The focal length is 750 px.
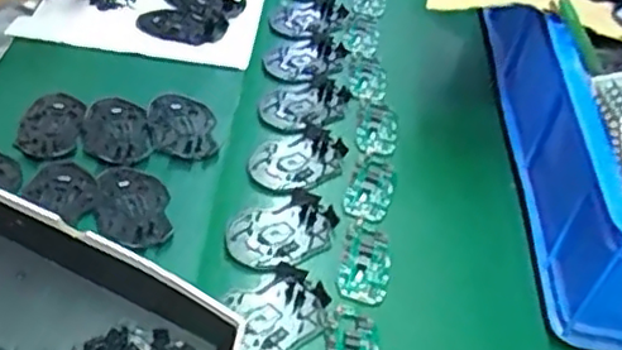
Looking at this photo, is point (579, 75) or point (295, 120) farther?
point (295, 120)

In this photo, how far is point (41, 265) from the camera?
1.704 feet

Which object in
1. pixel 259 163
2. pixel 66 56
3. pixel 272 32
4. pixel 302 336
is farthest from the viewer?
pixel 272 32

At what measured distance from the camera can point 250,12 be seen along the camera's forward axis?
1005 mm

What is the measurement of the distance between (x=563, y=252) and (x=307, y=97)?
12.95 inches

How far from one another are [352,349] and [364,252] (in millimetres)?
116

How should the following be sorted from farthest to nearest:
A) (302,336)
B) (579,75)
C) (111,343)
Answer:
(579,75) > (302,336) > (111,343)

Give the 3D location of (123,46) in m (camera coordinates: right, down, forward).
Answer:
(-0.242, -0.166, 0.941)

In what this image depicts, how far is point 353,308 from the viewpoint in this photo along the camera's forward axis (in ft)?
2.21

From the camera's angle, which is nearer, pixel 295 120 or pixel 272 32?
pixel 295 120

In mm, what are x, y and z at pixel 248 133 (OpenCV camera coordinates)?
(-70, -45, 818)

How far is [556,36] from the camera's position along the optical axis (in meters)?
0.79

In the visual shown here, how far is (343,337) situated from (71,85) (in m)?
0.44

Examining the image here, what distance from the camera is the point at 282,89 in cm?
90.8

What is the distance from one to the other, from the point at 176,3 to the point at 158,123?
0.844 feet

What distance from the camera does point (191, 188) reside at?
0.75 m

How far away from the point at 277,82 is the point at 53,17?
31.4cm

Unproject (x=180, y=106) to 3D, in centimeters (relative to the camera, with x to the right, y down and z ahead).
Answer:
(-14.8, -7.7, 83.3)

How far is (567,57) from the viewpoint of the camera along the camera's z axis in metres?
0.75

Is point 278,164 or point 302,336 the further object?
point 278,164

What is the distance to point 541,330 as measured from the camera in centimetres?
70.9

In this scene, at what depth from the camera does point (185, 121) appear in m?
0.82

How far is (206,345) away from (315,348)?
0.14 meters
